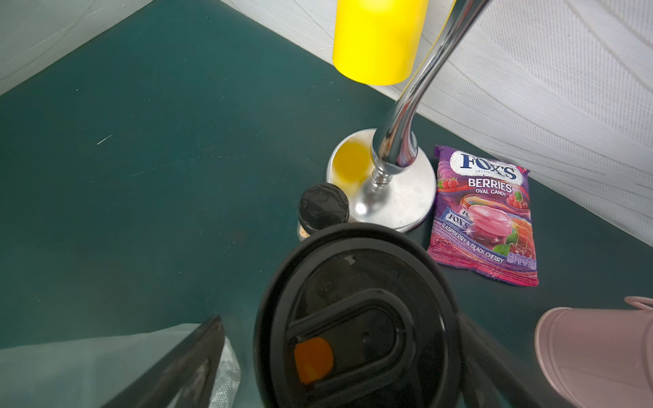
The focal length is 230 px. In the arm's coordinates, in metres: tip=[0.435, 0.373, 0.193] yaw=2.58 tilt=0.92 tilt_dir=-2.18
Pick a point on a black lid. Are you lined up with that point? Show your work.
Black lid: pixel (323, 201)
Spot straight below the gripper: (323, 323)
Error right in the image ≈ -0.005 m
Error up in the image ≈ 0.087 m
Image right, in the arm's axes = (cos(yaw), sin(yaw)) = (cos(2.58), sin(2.58)) = (-0.846, 0.533)
Image up, in the arm's axes = (-sin(yaw), cos(yaw)) = (-0.533, -0.846)
Move = error right * image right + error up * image up = -0.005 * (-0.846, 0.533) + 0.087 * (-0.533, -0.846) = (-0.042, -0.076) m
Goal = tip + move = (0.435, 0.373) + (-0.042, -0.076) = (0.393, 0.297) m
Distance to move = sqrt((-0.042)^2 + (-0.076)^2) = 0.087 m
Lined up (within 0.02 m)? 0.087 >= 0.02, so no
